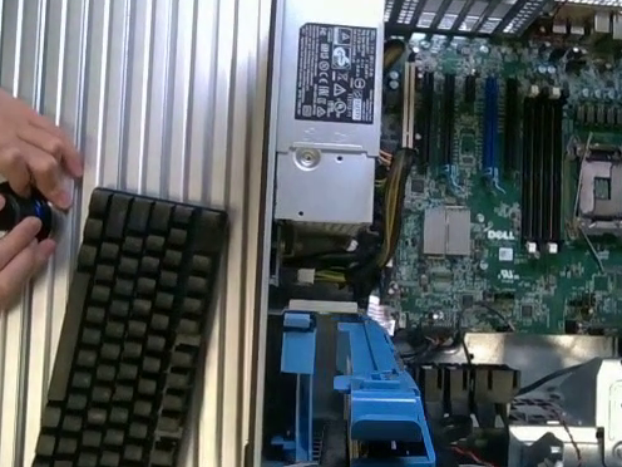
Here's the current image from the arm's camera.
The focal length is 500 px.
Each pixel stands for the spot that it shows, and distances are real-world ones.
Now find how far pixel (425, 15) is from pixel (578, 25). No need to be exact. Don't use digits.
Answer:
Fifteen centimetres
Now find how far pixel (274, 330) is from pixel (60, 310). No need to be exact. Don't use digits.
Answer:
Twenty-five centimetres
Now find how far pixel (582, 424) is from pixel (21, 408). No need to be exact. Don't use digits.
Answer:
Forty-nine centimetres
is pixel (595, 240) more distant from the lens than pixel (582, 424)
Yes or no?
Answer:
Yes
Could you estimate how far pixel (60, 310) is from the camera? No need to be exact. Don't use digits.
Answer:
Forty-seven centimetres
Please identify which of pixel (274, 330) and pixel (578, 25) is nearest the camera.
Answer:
Pixel (274, 330)
